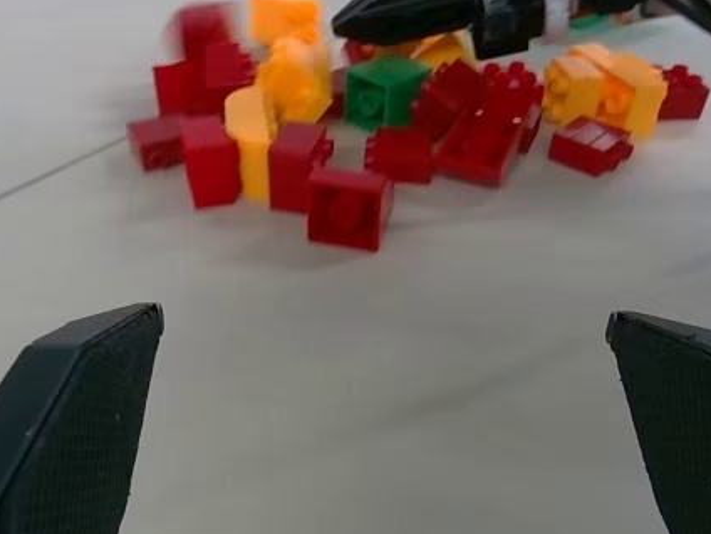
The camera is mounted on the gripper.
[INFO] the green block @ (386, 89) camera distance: 34.2 centimeters
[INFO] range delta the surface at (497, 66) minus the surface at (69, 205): 6.8 centimeters
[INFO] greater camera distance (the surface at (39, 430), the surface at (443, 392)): The surface at (443, 392)
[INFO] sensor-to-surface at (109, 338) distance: 8.0 centimeters
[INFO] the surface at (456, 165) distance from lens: 31.8 centimeters
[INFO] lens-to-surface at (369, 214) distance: 26.7 centimeters
